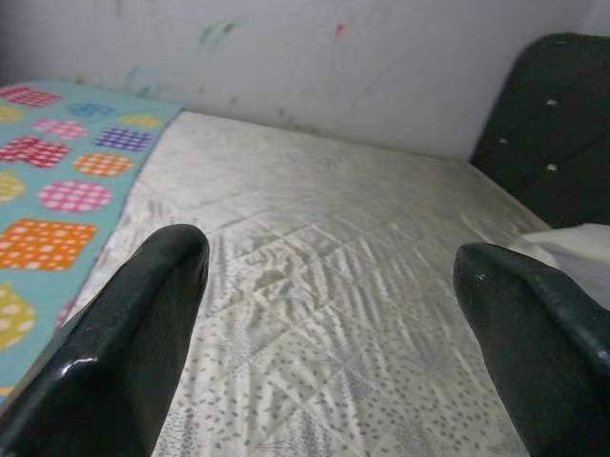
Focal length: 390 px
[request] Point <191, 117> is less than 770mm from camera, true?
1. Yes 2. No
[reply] 2
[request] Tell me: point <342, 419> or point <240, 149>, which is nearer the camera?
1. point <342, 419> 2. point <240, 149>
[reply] 1
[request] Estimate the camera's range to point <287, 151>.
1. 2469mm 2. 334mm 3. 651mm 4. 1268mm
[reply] 4
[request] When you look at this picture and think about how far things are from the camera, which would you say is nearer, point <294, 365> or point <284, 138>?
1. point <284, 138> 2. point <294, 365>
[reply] 2
